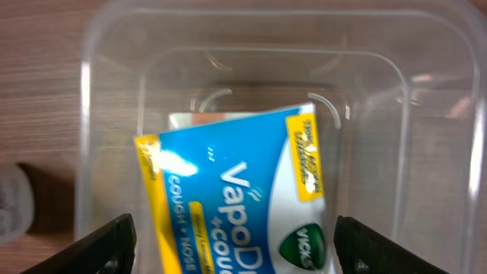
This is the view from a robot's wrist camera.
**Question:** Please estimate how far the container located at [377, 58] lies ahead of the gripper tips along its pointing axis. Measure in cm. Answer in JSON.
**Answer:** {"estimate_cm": 10.6}

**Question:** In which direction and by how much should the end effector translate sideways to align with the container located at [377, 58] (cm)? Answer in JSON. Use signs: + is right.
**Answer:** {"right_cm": 9.4}

